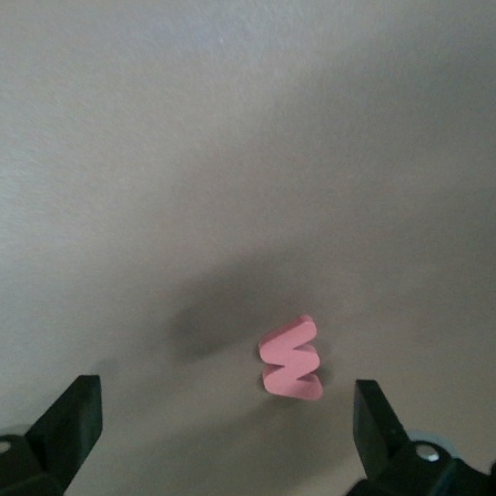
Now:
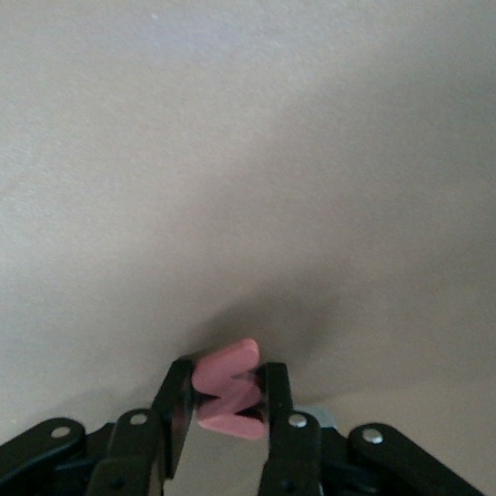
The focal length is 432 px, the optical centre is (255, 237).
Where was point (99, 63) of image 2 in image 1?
[173, 85]
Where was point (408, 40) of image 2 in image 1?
[432, 64]
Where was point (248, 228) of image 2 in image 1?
[298, 223]
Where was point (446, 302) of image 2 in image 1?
[461, 281]
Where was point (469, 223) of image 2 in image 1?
[480, 215]
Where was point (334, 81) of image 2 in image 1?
[371, 99]
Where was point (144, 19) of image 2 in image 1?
[212, 47]
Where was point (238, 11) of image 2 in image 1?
[291, 40]
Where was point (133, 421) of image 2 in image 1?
on the gripper
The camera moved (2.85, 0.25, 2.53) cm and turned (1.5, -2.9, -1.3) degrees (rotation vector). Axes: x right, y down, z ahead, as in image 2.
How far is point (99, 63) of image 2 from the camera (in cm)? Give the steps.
Match in image 1: (173, 85)
Lens distortion: small
Corrected for the turn = (173, 85) rotated by (-1.5, 2.9, 1.3) degrees = (199, 97)
Parallax in x = 199 - 99 = 100 px
Pixels from centre = 199 - 255 = -56 px
Depth = (focal length × move right - pixels from centre × move ahead) / parallax = (432 × 2.85 - (-56) × 2.53) / 100 = (1231.2 - (-141.68)) / 100 = 1372.88 / 100 = 13.7 cm
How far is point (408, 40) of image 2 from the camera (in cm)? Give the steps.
Match in image 1: (432, 64)
Lens distortion: small
Corrected for the turn = (432, 64) rotated by (-1.5, 2.9, 1.3) degrees = (460, 78)
Parallax in x = 460 - 408 = 52 px
Pixels from centre = 460 - 255 = 205 px
Depth = (focal length × move right - pixels from centre × move ahead) / parallax = (432 × 2.85 - 205 × 2.53) / 52 = (1231.2 - 518.65) / 52 = 712.55 / 52 = 13.7 cm
